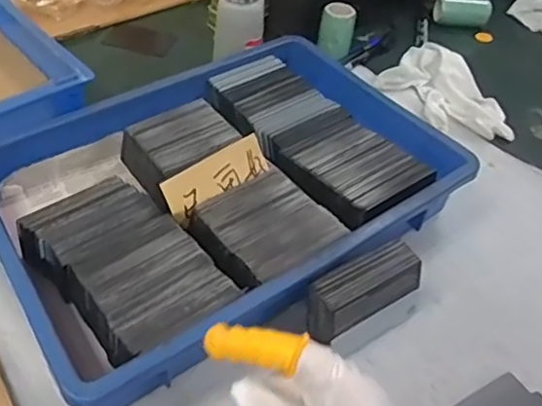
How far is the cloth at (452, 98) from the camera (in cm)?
65.3
